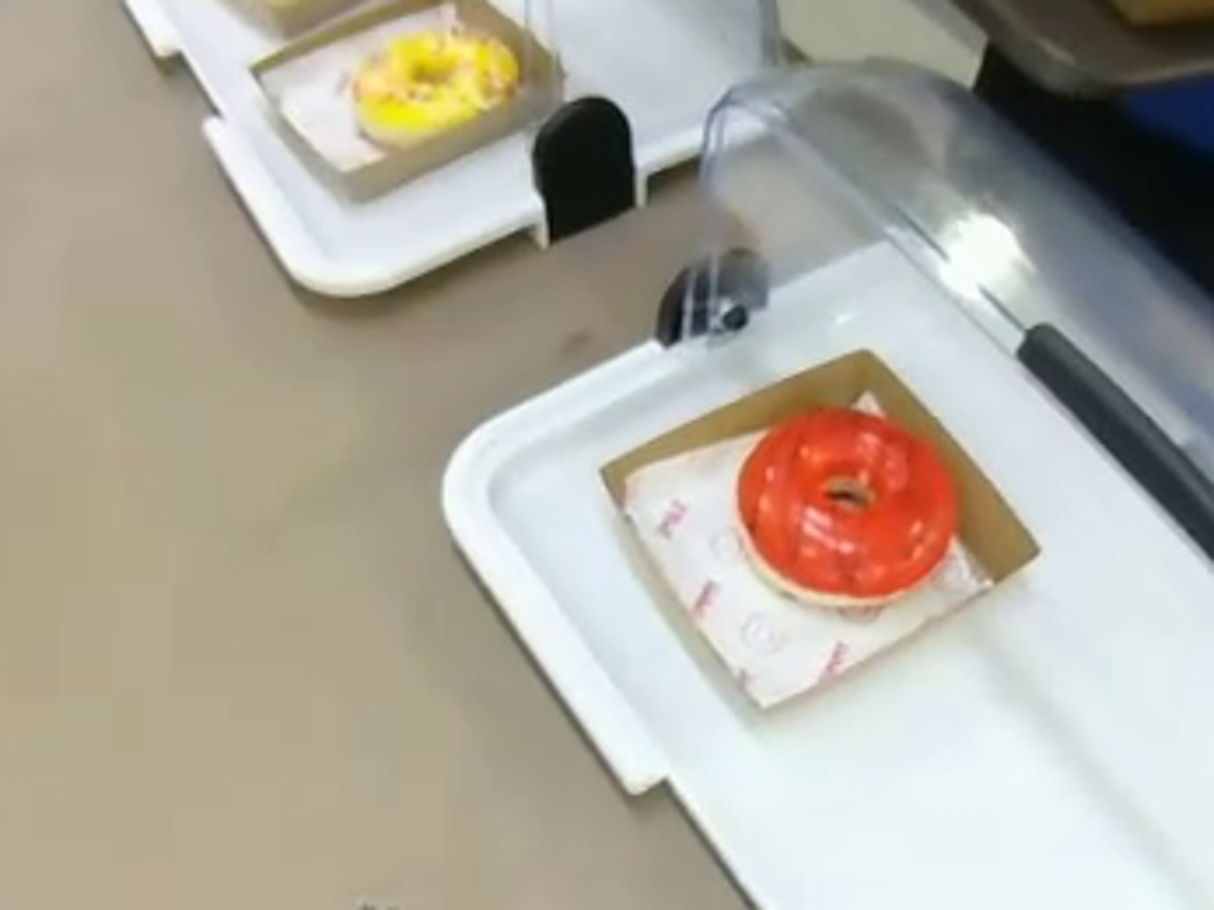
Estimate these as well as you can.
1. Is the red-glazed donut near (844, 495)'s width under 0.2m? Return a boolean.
True
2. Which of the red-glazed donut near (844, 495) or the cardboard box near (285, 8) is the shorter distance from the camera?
I'd say the red-glazed donut.
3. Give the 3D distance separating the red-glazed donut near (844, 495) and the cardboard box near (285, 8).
Close to 0.493m.
